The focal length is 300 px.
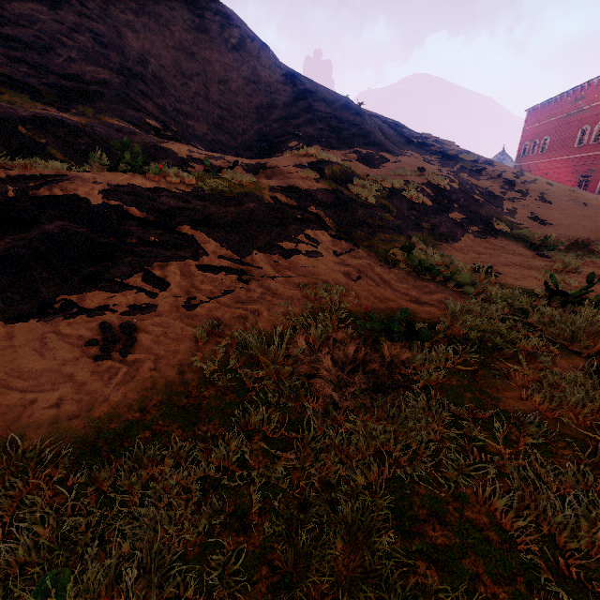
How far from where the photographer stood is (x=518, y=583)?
1.38 m

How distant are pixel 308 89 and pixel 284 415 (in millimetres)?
17930

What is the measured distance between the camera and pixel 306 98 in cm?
1520

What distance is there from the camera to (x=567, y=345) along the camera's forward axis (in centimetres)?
354

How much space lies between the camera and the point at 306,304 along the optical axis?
393cm

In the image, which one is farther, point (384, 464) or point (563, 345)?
point (563, 345)

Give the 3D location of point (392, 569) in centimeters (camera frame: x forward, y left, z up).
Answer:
(143, -44, -128)

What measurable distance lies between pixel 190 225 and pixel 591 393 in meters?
4.87

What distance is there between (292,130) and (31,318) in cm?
1341

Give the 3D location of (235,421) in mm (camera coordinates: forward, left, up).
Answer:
(2264, 485, -916)

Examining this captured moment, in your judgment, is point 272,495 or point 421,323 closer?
point 272,495

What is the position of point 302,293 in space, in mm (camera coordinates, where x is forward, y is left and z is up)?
(4133, -32, 84)

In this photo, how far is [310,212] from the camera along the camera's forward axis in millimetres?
6391

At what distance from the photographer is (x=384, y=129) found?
17.0 meters

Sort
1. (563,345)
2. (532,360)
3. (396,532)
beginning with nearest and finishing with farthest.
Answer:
(396,532) < (532,360) < (563,345)

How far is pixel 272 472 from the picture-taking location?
1.84 metres

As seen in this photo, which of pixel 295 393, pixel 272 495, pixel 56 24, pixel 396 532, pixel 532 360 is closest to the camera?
pixel 396 532

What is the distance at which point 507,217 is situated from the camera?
11.3 meters

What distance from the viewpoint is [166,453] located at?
1.89 meters

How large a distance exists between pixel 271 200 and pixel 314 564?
18.7ft

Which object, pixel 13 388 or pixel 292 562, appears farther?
pixel 13 388

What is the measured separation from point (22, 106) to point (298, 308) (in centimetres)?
731

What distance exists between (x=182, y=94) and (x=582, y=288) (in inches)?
524
